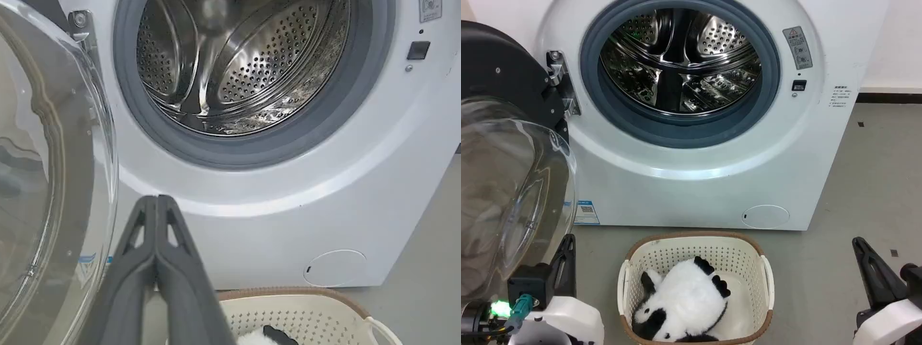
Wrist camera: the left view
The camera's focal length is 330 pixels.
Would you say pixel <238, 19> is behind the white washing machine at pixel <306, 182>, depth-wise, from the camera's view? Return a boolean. true
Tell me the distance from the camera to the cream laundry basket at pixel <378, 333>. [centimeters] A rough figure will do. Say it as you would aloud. fifty-one centimetres
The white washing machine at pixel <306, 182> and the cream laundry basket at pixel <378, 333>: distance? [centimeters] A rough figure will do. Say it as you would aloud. twenty-four centimetres
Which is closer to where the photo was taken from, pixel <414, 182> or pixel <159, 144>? pixel <159, 144>
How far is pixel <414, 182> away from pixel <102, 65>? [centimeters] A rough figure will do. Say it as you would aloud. forty-nine centimetres
